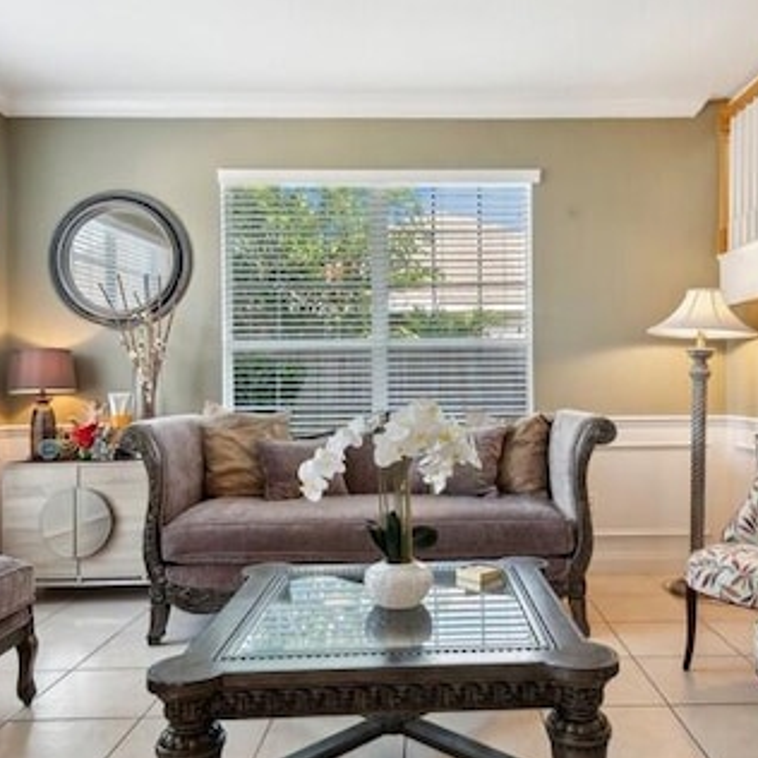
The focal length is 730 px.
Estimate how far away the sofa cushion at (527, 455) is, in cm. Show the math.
Edges: (526, 416), (523, 495)
True size ≈ 37.0 cm
Apparent size = √((526 - 523)² + (495 - 416)²) = 79 px
Distance = focal length × true size / apparent size = 730 × 37.0 / 79 = 341.9 cm
